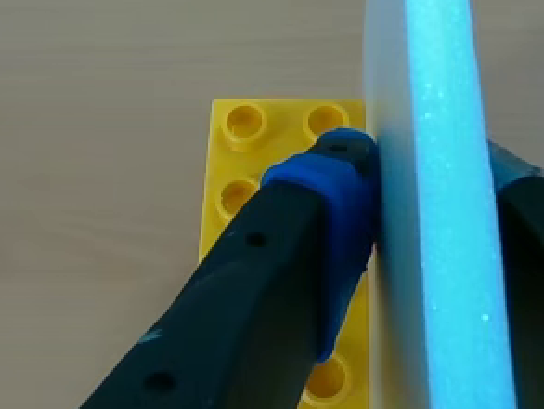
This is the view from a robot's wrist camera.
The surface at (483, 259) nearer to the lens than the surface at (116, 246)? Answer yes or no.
Yes.
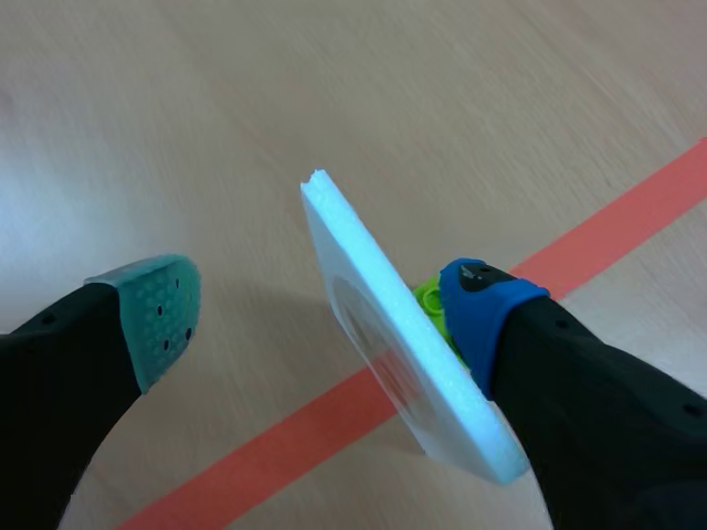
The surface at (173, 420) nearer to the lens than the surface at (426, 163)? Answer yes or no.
Yes.
